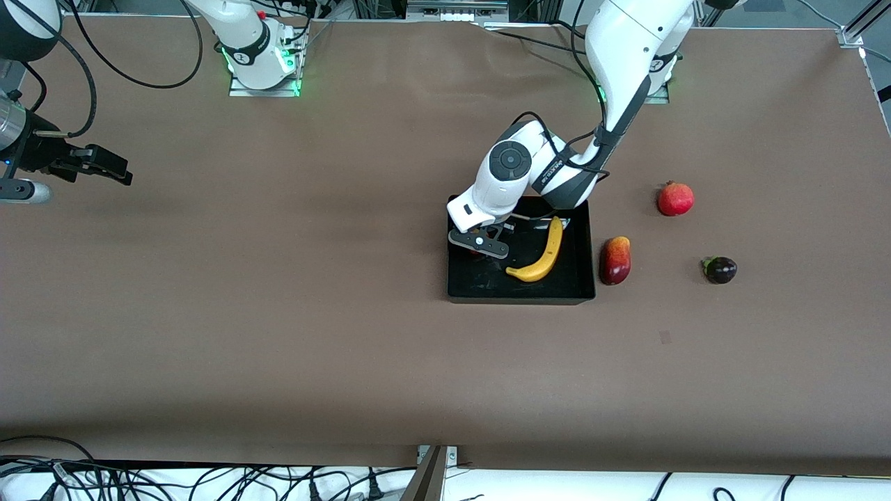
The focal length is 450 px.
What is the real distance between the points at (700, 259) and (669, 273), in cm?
8.9
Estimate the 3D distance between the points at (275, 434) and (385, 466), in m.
0.248
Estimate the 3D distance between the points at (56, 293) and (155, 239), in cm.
24.7
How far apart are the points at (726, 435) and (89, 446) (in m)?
1.364
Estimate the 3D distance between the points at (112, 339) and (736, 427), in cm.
140.7
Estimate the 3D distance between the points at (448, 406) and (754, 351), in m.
0.709
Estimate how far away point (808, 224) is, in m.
1.137
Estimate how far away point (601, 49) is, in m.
0.675
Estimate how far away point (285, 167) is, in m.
1.186
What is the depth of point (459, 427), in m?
0.974
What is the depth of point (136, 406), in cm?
99.6
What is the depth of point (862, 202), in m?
1.154
